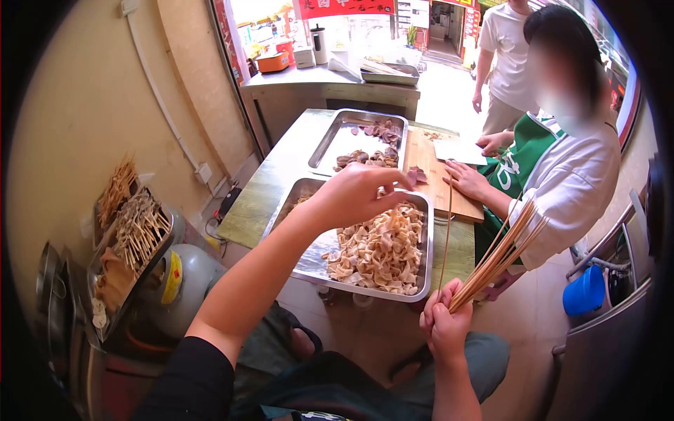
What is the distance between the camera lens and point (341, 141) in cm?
69.6

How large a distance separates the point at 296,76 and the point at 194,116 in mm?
556

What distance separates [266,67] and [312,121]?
0.574 meters

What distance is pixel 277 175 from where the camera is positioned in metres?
0.617

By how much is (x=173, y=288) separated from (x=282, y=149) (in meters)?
0.534

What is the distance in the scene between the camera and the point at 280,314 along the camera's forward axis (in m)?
0.467

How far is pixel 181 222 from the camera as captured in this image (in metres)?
0.696

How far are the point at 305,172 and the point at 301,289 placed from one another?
1.881 ft

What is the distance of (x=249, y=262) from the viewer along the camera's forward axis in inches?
10.35

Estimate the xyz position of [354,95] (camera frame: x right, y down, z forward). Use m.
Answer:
(0.093, -0.498, 0.866)

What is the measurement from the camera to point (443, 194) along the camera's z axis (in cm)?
51.7

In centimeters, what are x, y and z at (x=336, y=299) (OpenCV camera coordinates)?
(1.0, 39.3, 86.1)

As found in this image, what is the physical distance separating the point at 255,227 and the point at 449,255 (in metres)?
0.468

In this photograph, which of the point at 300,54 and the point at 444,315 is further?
the point at 300,54

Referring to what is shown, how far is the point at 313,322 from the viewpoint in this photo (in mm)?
846

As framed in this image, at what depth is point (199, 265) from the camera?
489 mm

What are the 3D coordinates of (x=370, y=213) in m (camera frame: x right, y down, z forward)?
(0.049, 0.008, 0.281)

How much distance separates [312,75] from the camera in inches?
36.02

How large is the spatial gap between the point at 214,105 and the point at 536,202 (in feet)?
4.397
